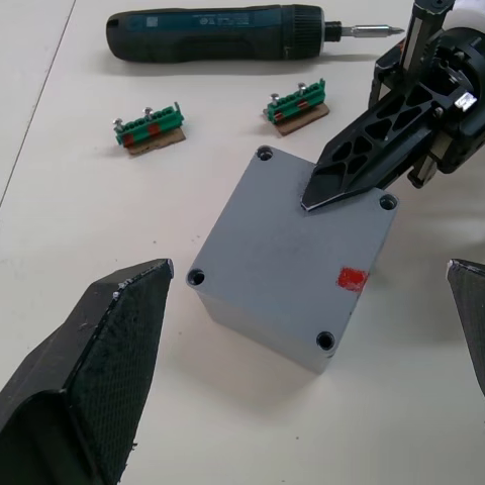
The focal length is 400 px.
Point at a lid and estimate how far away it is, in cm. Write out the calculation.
Position in the image: (296, 258)
Edge pixels: (219, 217), (363, 288)
Size in the image = sqrt((363 - 219)**2 + (288 - 217)**2) = 161 px
Physical size ~ 7.2 cm
Depth = focal length * physical size / size in the image = 400 * 7.2 / 161 = 17.9 cm
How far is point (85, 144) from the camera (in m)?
0.29
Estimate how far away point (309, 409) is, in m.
0.20
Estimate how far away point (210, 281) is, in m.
0.17
